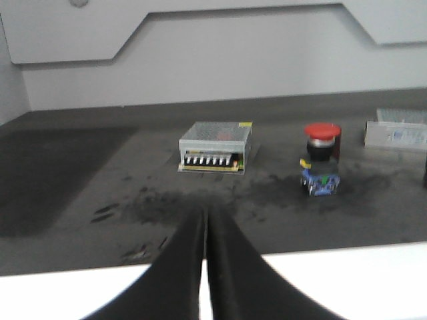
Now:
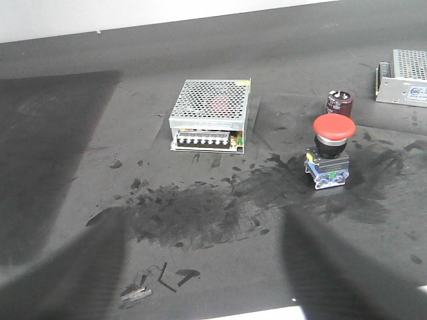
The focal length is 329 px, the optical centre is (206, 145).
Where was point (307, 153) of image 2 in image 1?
[301, 160]
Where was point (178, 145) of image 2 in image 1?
[185, 164]
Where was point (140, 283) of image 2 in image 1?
[140, 250]
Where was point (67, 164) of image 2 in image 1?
[81, 177]
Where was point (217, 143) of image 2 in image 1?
[220, 161]
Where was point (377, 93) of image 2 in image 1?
[365, 139]
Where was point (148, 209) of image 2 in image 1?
[153, 204]
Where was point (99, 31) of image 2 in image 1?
[123, 106]
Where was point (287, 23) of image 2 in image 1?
[286, 104]
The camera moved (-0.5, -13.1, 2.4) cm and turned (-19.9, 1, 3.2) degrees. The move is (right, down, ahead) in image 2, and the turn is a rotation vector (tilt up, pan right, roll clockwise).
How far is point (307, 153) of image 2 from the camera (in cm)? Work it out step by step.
In image 1: (301, 160)
Lens distortion: small
Without the rotation = (301, 160) rotated by (19.9, -1, -3.2) degrees = (297, 37)
Disparity in y = 37 - 153 = -116 px
Pixels from centre = 37 - 145 = -108 px
Depth = (focal length · move down - pixels from centre · move ahead) / disparity = (329 · (-13.1) - (-108) · 2.4) / (-116) = (-4309.9 - (-259.2)) / (-116) = -4050.7 / (-116) = 34.9 cm
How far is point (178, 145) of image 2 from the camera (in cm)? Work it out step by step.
In image 1: (185, 164)
Lens distortion: small
Without the rotation = (185, 164) rotated by (19.9, -1, -3.2) degrees = (176, 48)
Disparity in y = 48 - 145 = -97 px
Pixels from centre = 48 - 145 = -97 px
Depth = (focal length · move down - pixels from centre · move ahead) / disparity = (329 · (-13.1) - (-97) · 2.4) / (-97) = (-4309.9 - (-232.8)) / (-97) = -4077.1 / (-97) = 42.0 cm
